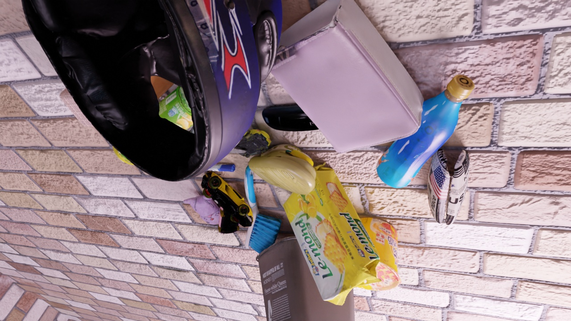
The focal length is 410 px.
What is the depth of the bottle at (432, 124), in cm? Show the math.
Edges: (468, 78), (386, 184)
Actual size across the line of sight ≈ 20.3 cm
Size in the image = √((468 − 386)² + (184 − 78)²) = 134 px
Depth = focal length × actual size ÷ size in the image = 410 × 20.3 ÷ 134 = 62.1 cm
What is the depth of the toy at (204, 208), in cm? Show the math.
Edges: (189, 198), (219, 224)
Actual size across the line of sight ≈ 9.7 cm
Size in the image = √((219 − 189)² + (224 − 198)²) = 40 px
Depth = focal length × actual size ÷ size in the image = 410 × 9.7 ÷ 40 = 99.4 cm
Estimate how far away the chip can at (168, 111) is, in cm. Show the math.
Edges: (119, 159), (187, 101)
Actual size across the line of sight ≈ 16.5 cm
Size in the image = √((187 − 119)² + (159 − 101)²) = 89 px
Depth = focal length × actual size ÷ size in the image = 410 × 16.5 ÷ 89 = 76.0 cm
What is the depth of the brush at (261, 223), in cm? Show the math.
Edges: (248, 166), (249, 248)
Actual size across the line of sight ≈ 19.0 cm
Size in the image = √((249 − 248)² + (248 − 166)²) = 82 px
Depth = focal length × actual size ÷ size in the image = 410 × 19.0 ÷ 82 = 95.0 cm
